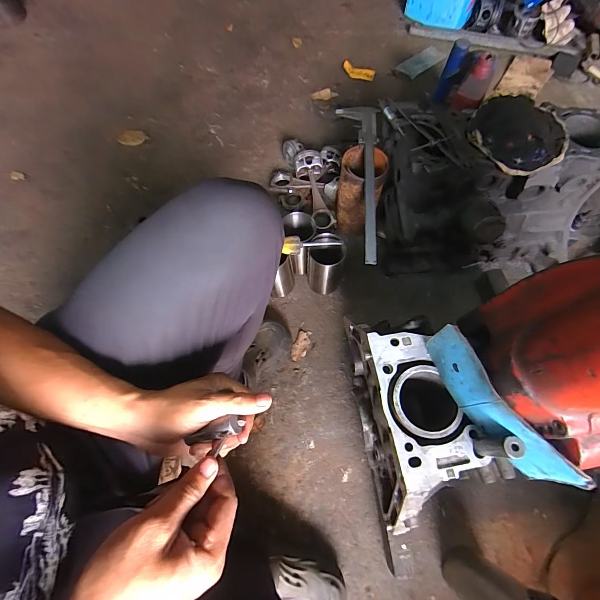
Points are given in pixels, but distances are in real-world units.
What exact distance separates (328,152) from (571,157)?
51.3cm

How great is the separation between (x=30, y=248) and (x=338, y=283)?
2.566 feet

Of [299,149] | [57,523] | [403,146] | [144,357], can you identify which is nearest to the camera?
[57,523]

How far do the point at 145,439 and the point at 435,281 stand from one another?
0.69 m

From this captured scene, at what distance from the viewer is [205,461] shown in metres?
0.27

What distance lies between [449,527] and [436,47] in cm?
136.1

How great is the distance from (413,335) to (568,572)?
1.714 ft

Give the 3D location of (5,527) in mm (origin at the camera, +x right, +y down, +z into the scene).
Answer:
(-197, 153, 221)

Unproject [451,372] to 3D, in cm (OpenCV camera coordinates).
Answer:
(18.3, 8.7, 37.9)

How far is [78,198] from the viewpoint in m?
0.91

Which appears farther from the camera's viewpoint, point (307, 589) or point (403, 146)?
point (403, 146)

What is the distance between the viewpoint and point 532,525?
566 mm

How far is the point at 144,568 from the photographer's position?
0.681 ft

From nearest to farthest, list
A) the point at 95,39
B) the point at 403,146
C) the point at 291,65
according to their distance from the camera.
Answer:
the point at 403,146
the point at 291,65
the point at 95,39

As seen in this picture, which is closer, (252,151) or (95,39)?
(252,151)

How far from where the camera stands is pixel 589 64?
1.00 m

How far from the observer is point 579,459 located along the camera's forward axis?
11.17 inches

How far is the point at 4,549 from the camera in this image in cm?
21.9

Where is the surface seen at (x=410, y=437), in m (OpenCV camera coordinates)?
(0.135, 0.168, 0.386)

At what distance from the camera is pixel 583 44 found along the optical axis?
1030 mm

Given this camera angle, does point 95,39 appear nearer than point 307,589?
No

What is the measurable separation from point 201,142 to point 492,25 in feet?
3.39

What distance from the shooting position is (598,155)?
0.56 metres
